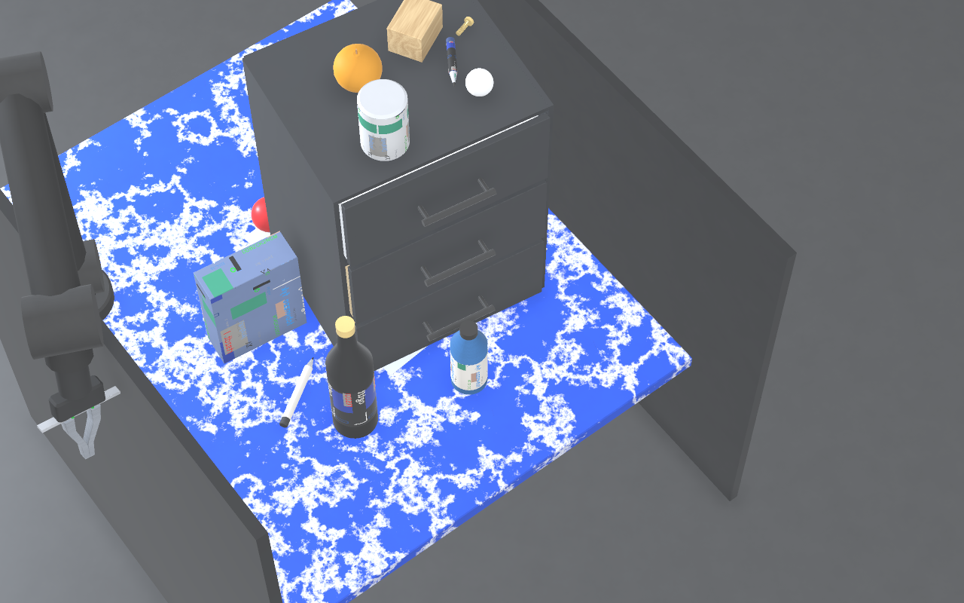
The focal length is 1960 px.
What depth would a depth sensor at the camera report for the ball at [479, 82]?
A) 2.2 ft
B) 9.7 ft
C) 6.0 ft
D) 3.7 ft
B)
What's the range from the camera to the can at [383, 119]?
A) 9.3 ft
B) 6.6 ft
A)
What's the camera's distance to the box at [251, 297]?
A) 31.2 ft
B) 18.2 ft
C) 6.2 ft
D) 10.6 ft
D)
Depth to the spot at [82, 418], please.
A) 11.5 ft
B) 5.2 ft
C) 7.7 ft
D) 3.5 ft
A)
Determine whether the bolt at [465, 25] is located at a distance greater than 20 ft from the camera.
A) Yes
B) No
B)
